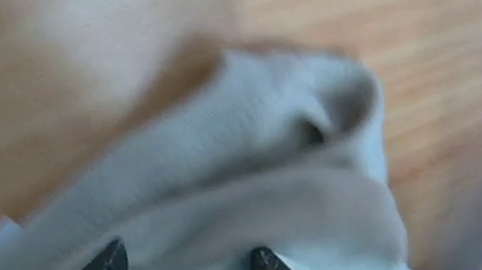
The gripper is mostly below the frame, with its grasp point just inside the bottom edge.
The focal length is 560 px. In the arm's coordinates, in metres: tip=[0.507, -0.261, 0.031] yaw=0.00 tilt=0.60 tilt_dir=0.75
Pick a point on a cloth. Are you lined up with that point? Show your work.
Cloth: at (268, 160)
Spot straight below the gripper: (182, 253)
Offset right in the picture: about 0.028 m
Offset up in the picture: about 0.021 m
Picture right, in the arm's axes = (cos(yaw), sin(yaw)) = (cos(0.00), sin(0.00)) = (1.000, 0.000)
Picture up, in the arm's axes = (-sin(yaw), cos(yaw)) = (0.000, 1.000)
Move = offset right * picture right + offset up * picture up = 0.028 * (1.000, 0.000) + 0.021 * (0.000, 1.000) = (0.028, 0.021) m
Target = tip + move = (0.507, -0.261) + (0.028, 0.021) = (0.535, -0.240) m
Length of the move = sqrt(0.028^2 + 0.021^2) = 0.035 m
Lined up (within 0.02 m)? 0.035 >= 0.02, so no
